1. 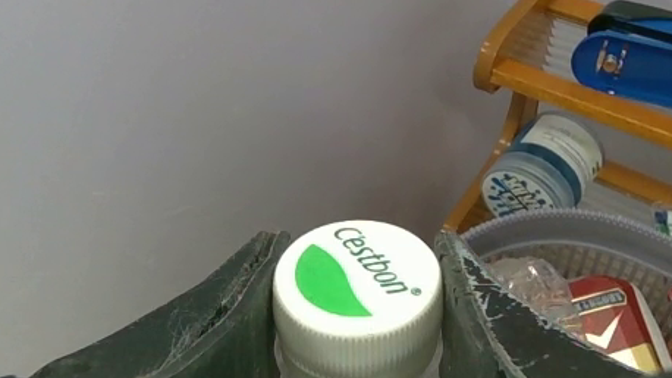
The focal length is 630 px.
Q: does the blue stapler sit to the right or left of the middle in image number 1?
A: right
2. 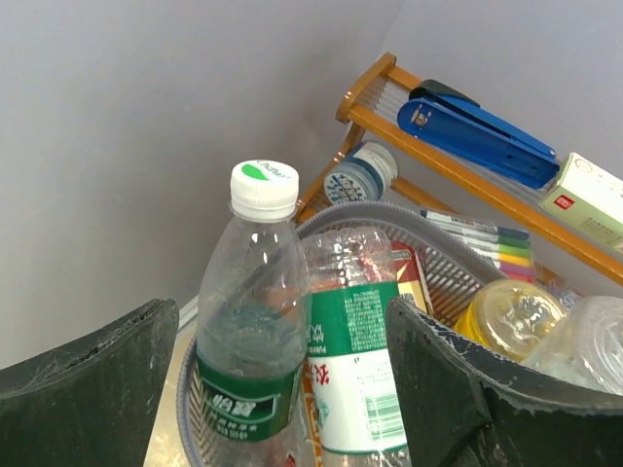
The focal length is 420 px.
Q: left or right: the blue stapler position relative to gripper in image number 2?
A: right
